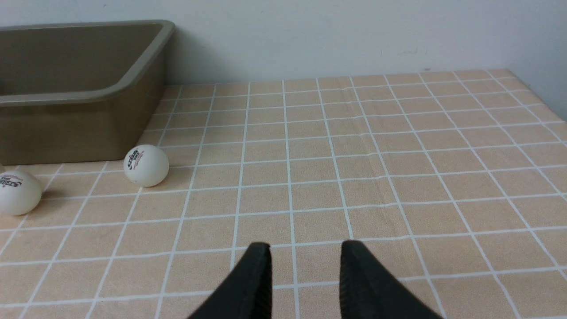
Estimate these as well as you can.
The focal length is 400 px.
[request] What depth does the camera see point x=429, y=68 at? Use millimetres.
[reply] 581 mm
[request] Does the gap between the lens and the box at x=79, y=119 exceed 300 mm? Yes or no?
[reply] yes
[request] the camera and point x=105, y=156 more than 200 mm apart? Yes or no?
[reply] yes
